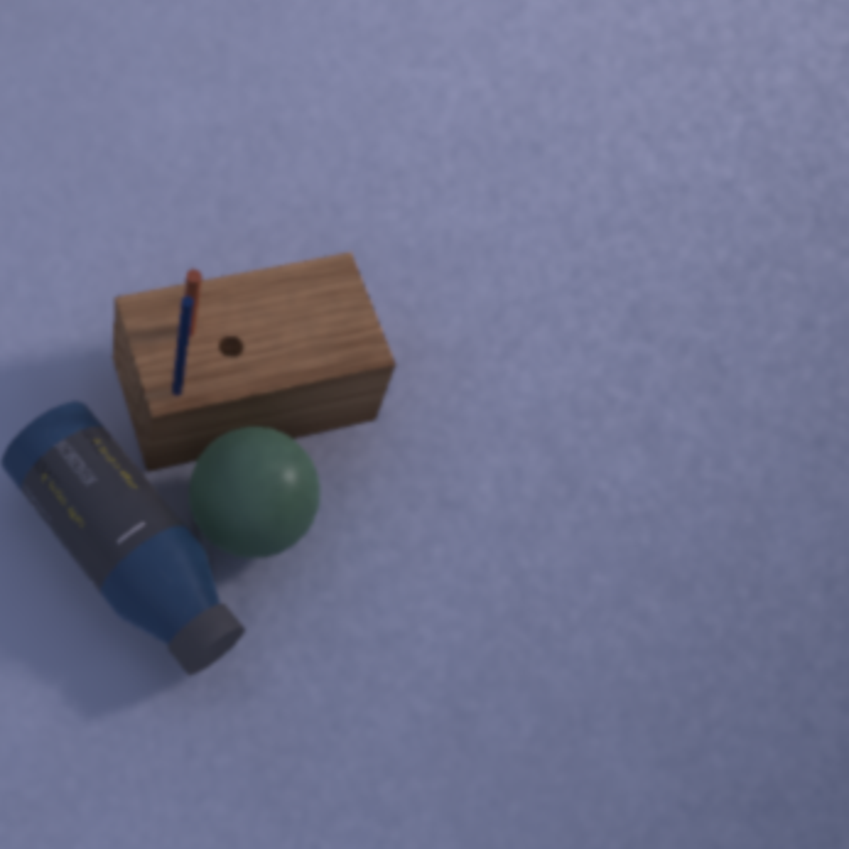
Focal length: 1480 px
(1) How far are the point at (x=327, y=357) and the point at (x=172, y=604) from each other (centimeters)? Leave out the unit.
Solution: 13
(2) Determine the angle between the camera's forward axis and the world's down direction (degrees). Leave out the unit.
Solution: 31
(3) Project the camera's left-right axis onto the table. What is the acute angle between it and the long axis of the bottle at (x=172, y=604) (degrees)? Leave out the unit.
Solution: 49
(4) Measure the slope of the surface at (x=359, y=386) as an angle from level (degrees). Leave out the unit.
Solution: 90
